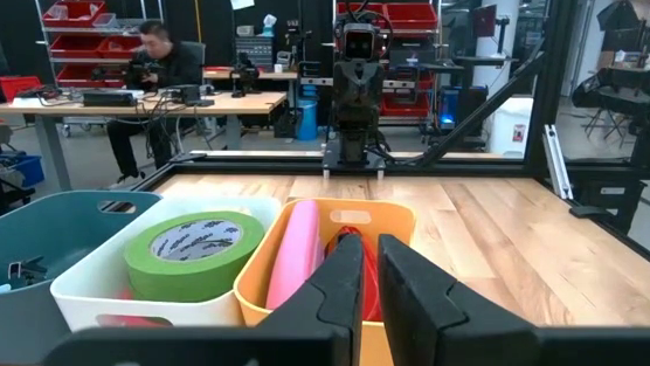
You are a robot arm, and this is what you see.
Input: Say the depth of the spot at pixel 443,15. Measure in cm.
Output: 398
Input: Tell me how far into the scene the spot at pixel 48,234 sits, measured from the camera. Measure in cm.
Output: 45
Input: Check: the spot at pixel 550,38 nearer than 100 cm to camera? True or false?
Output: True
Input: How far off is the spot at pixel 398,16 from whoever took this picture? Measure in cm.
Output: 403
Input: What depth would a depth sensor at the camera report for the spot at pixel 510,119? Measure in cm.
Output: 310
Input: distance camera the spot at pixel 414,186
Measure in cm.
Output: 70
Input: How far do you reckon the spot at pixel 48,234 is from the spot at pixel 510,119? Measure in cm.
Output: 329
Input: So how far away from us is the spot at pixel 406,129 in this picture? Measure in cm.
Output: 414
